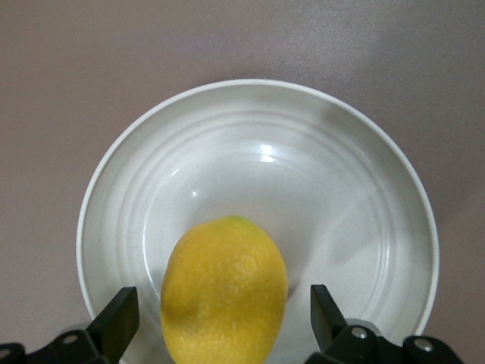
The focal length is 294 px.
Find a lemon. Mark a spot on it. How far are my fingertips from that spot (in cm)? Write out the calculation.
Where the fingertips would meet: pixel (224, 290), depth ≈ 16.4 cm
Lemon: pixel (224, 292), depth ≈ 12.9 cm
Forward = object depth − fingertip depth = 12.9 − 16.4 = -3.5 cm
Right of the fingertips ≈ 0.2 cm
Down from the fingertips ≈ -1.2 cm
Straight-line distance = √(forward² + right² + down²) = √((-3.5)² + 0.2² + (-1.2)²) = 3.7 cm
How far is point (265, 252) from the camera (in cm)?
14.3
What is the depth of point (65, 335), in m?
0.104
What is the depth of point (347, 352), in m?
0.093
